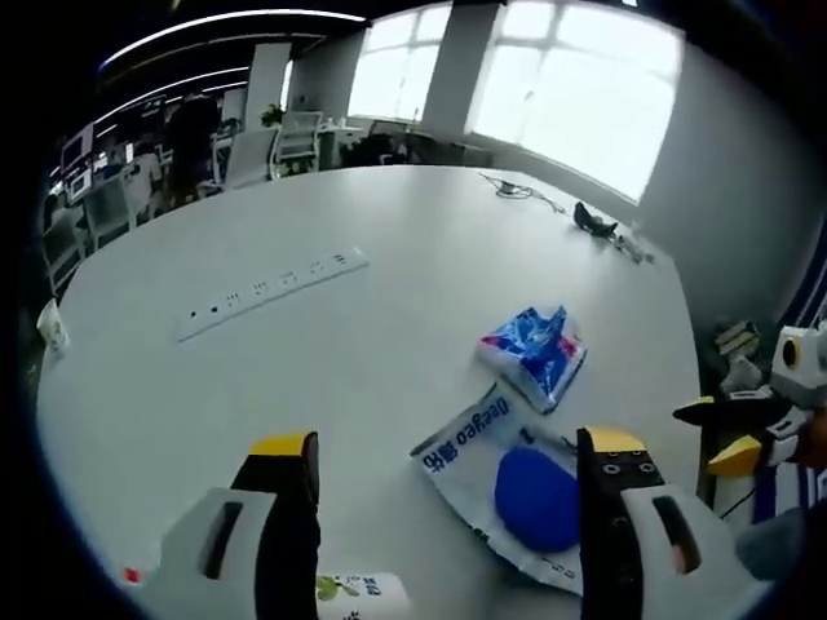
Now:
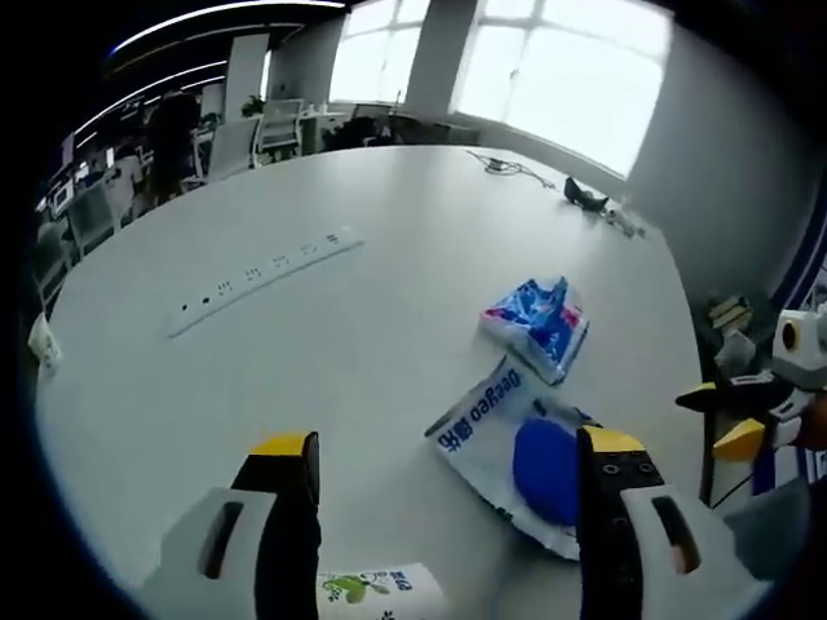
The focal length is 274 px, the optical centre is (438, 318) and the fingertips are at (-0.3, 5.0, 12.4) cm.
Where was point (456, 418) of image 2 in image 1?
[442, 441]
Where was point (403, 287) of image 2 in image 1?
[406, 310]
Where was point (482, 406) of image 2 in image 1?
[469, 430]
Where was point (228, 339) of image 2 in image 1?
[233, 348]
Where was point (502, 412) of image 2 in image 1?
[488, 437]
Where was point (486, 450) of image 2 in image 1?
[469, 473]
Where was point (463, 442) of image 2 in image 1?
[447, 464]
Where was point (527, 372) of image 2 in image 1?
[518, 400]
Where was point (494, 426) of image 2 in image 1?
[480, 450]
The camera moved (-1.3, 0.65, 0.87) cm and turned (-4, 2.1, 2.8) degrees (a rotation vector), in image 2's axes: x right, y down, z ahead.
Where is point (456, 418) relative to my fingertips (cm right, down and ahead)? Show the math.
In image 1: (442, 441)
Lens distortion: small
Without the rotation = (442, 441) rotated by (4, -2.1, -2.8) degrees = (437, 419)
Shift in x = 437 - 456 = -19 px
Pixels from centre = 437 - 438 = -1 px
Depth = (focal length * move right - pixels from centre * move ahead) / shift = (274 * (-1.3) - (-1) * 0.87) / (-19) = (-356.2 - (-0.87)) / (-19) = -355.33 / (-19) = 18.7 cm
Right of the camera: about 1.3 cm
Down from the camera: about 7.2 cm
From the fingertips = (right, down, depth) - fingertips = (1.3, 7.2, 18.7) - (-0.3, 5.0, 12.4) = (1.6, 2.2, 6.3) cm
Would the fingertips close on that exact spot? no
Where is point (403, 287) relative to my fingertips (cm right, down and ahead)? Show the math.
In image 1: (406, 310)
Lens distortion: small
Without the rotation = (406, 310) rotated by (4, -2.1, -2.8) degrees = (395, 293)
Shift in x = 395 - 403 = -8 px, too small to triangulate
Depth: about 31.7 cm
Right of the camera = (x - centre x) * depth / focal length = (403 - 438) * 31.7 / 274 = -4.0 cm
Down from the camera = (y - centre y) * depth / focal length = (287 - 318) * 31.7 / 274 = -3.6 cm
From the fingertips = (right, down, depth) - fingertips = (-4.0, -3.6, 31.7) - (-0.3, 5.0, 12.4) = (-3.7, -8.6, 19.3) cm
Would the fingertips close on that exact spot? no
